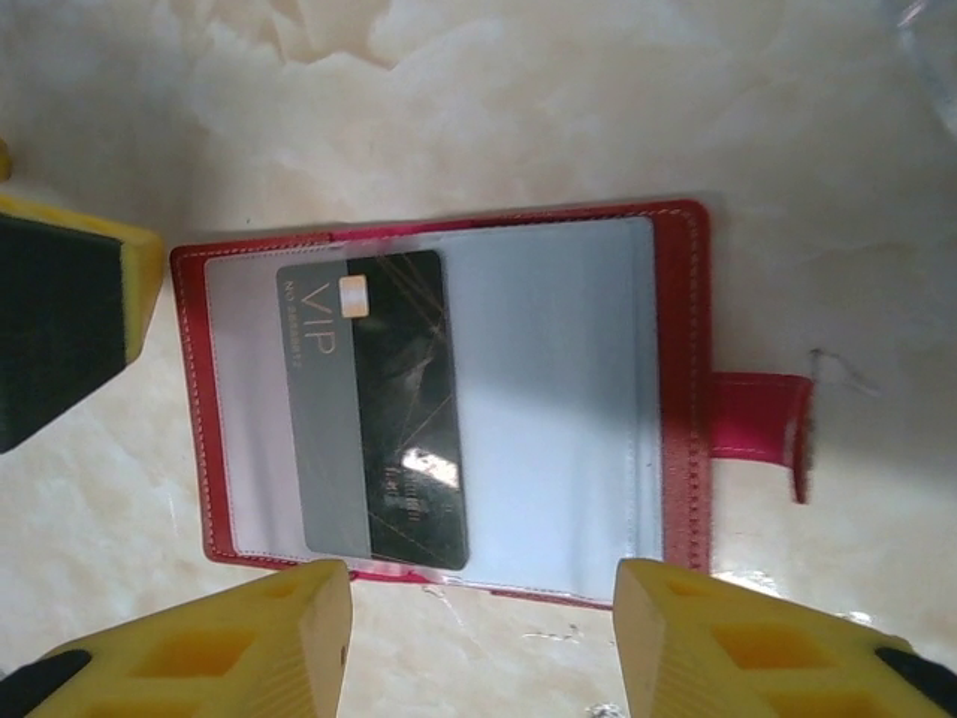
(1) In this wrist-camera shot, is the open card holder at (557, 404) to the right or the left of the black credit card at (374, 404)?
Solution: right
(2) In the direction the gripper is pointing, would moving 2 inches leave the fingertips short of the black credit card at (374, 404)?
Solution: yes
(3) Is 1.3 inches of forward travel enough to carry the fingertips beyond the point where they line up with the open card holder at (557, 404)?
Solution: no
